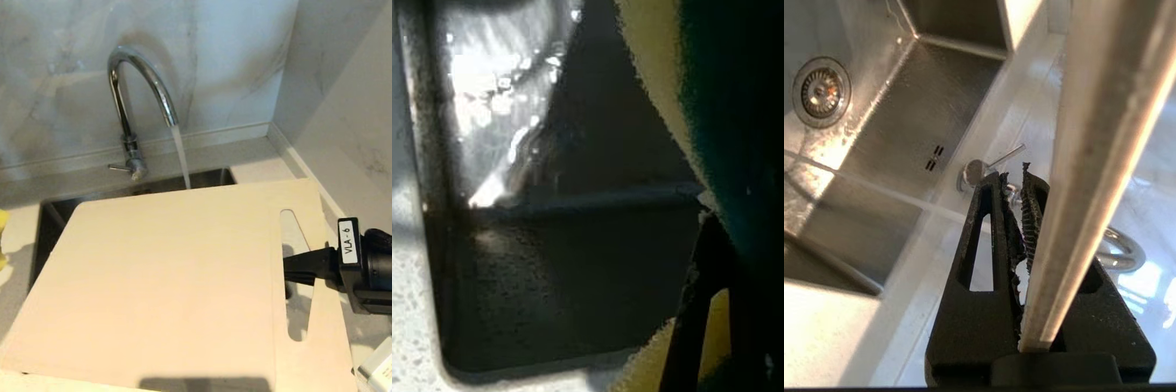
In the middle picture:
How far off is pixel <624, 133> from pixel <550, 358>? Give it in mm. No need to be exact. Say it as you would aloud.
Two hundred thirty-two millimetres.

How far off is pixel <434, 9> from pixel <555, 189>? Give it in mm. No need to be exact. Say it as you would aloud.
One hundred thirty-eight millimetres.

How far off is pixel <621, 319> from pixel <422, 266>? Give it in mm. No need to be exact. Say it as you would aloud.
One hundred fifteen millimetres.

Less than 1000 millimetres from the camera: is that where pixel <624, 133> is?
Yes.

